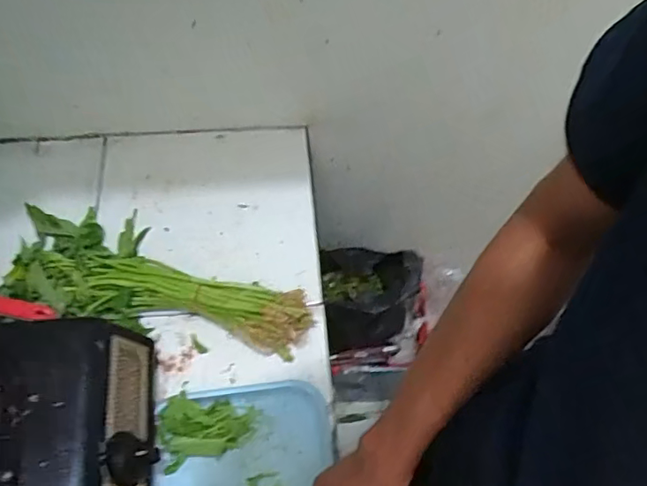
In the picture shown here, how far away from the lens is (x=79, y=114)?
2.641ft

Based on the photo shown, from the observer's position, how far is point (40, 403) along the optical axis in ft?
1.748

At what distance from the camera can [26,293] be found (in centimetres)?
66.0

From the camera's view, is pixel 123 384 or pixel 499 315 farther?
pixel 123 384

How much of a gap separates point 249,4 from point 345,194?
414 mm

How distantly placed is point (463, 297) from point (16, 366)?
0.420 m

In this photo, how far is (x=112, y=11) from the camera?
0.684 m

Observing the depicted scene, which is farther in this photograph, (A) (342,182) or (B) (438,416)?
(A) (342,182)

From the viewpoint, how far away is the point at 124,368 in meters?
0.583

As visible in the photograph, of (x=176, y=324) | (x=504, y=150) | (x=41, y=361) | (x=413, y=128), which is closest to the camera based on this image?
(x=41, y=361)

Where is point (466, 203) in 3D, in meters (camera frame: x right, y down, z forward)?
(0.277, -0.076, 1.113)

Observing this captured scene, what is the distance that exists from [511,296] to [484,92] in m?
0.569

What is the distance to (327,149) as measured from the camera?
93.4 centimetres

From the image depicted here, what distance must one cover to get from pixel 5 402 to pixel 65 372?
5.6 cm

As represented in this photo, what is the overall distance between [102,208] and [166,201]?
0.277 ft

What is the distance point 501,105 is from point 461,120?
0.233 feet

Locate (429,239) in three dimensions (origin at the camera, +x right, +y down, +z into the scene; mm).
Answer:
(216, -6, 1168)

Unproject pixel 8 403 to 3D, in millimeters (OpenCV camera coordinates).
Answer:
(-292, 148, 525)

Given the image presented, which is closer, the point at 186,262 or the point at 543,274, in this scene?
the point at 543,274

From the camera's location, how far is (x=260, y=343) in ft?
2.241

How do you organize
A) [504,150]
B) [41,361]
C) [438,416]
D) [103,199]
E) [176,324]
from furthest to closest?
[504,150] → [103,199] → [176,324] → [41,361] → [438,416]

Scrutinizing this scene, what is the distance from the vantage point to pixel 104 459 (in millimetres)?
530

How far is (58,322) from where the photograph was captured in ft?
1.872
